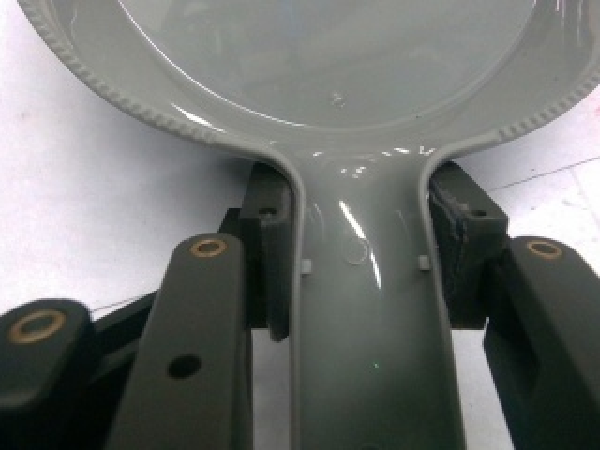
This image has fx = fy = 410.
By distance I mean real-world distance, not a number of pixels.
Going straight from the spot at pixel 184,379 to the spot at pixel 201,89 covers 4 inches.
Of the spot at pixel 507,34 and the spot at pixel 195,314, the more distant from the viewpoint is the spot at pixel 507,34.
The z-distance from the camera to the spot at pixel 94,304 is 5 inches.
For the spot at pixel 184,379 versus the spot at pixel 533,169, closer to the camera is the spot at pixel 184,379.
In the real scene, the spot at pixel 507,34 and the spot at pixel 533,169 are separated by 2 inches, point to point.
